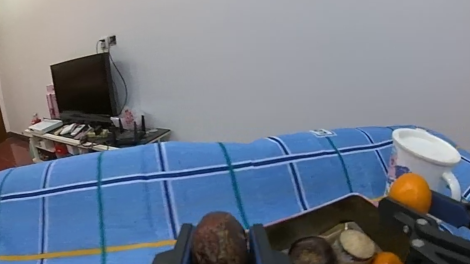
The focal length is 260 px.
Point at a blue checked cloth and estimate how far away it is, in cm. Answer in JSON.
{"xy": [43, 222], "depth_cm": 23.9}
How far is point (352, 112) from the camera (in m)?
1.072
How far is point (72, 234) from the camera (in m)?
0.238
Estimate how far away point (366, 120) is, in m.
1.054
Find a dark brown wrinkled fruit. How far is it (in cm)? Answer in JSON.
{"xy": [219, 237], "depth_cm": 9.7}
